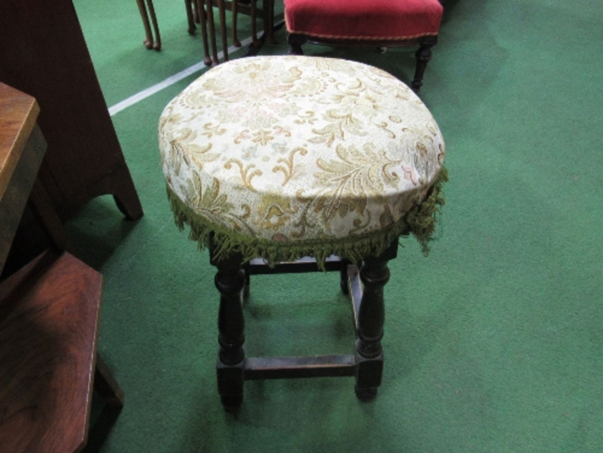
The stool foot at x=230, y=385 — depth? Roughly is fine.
47 inches

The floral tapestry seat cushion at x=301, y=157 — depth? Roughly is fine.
36 inches

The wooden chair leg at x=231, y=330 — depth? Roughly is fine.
44 inches

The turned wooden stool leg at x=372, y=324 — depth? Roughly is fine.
44 inches

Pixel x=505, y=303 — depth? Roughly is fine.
56 inches

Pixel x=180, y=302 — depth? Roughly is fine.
55 inches

